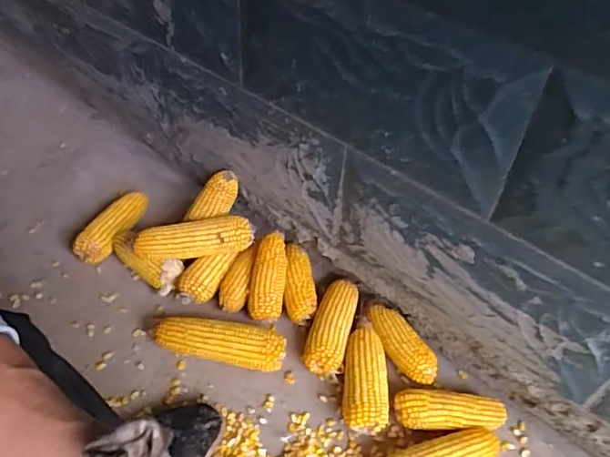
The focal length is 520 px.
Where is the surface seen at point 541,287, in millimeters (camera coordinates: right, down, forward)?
(265, 66, 589)

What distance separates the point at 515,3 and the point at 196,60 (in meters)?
0.492

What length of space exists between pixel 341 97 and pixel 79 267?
1.895ft

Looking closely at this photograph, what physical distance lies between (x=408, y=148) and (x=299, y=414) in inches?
16.14

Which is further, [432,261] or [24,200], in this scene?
[24,200]

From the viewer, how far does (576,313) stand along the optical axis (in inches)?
22.64

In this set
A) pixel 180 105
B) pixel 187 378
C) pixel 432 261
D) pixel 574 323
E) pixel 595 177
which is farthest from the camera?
pixel 180 105

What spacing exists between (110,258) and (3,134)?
0.482 m

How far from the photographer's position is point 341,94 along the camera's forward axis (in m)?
0.639

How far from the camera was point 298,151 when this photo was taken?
743 mm

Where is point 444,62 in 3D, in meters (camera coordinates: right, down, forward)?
(0.140, -0.166, 0.524)

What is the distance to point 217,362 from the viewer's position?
2.630 feet

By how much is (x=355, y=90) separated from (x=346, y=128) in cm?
5.9

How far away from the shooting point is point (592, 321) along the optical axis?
0.567 metres

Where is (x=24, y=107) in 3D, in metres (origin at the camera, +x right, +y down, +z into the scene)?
(-0.651, -0.280, 1.217)

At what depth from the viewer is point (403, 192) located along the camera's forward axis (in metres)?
0.659

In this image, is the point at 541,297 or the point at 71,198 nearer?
the point at 541,297

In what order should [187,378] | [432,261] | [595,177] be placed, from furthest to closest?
1. [187,378]
2. [432,261]
3. [595,177]

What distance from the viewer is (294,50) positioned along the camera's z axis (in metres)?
0.644

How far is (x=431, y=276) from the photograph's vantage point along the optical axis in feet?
2.311

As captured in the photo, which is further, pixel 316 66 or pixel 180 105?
pixel 180 105

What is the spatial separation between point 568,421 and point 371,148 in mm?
443

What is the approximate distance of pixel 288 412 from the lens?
2.489ft
